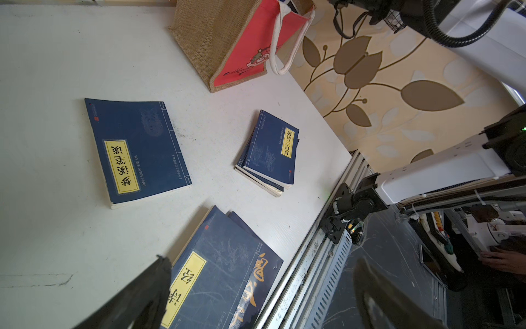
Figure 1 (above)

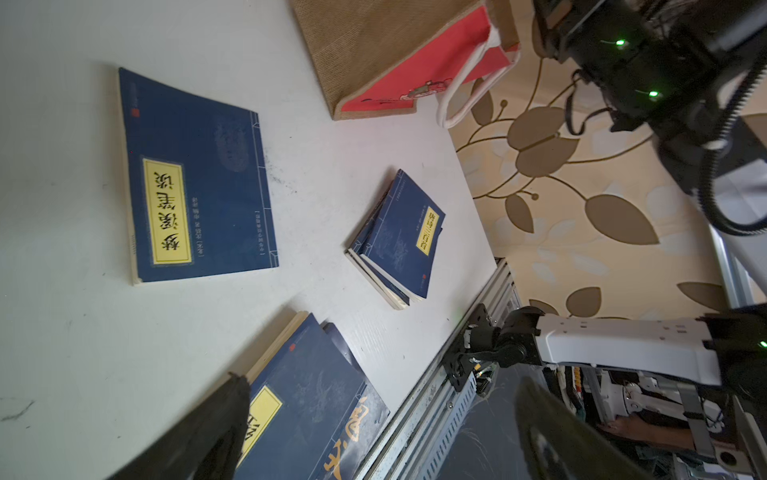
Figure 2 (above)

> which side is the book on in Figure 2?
left
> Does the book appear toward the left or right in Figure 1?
left
